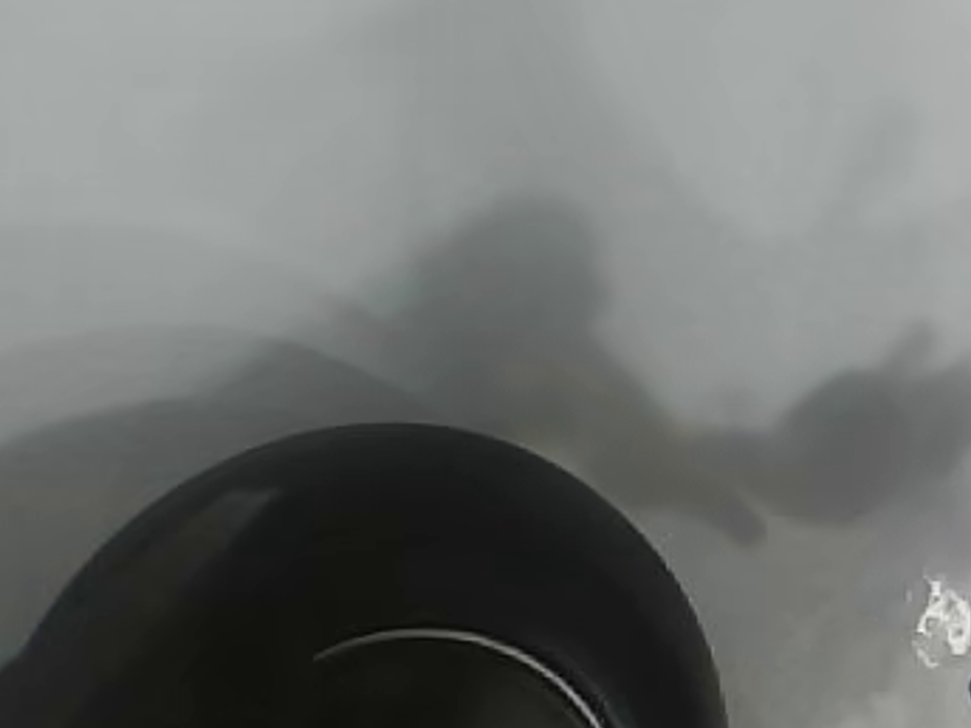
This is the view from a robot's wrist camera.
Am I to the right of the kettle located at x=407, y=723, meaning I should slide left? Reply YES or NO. YES
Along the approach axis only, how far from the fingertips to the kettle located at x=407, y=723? About 92 mm.
